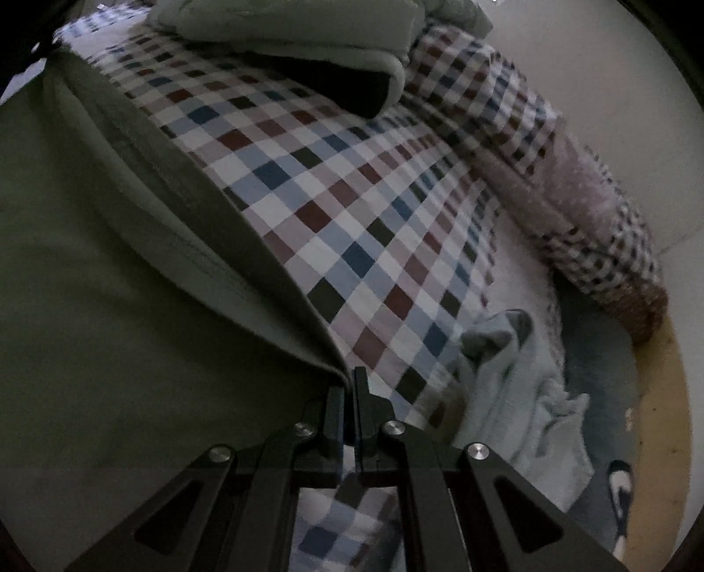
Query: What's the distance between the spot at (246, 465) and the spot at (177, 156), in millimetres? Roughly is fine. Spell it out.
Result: One hundred sixty-three millimetres
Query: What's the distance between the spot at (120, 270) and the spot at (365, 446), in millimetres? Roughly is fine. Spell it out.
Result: One hundred fifty-four millimetres
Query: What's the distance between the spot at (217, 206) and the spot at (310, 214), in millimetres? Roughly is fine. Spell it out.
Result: Eighty-nine millimetres
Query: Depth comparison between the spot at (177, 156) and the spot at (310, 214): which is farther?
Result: The spot at (310, 214)
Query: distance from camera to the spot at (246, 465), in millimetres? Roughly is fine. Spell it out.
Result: Sixty-four millimetres
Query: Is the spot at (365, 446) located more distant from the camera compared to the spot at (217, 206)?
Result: Nope
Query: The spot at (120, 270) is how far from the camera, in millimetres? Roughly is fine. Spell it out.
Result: One hundred fourteen millimetres
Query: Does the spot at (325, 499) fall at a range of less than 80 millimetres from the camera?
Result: Nope
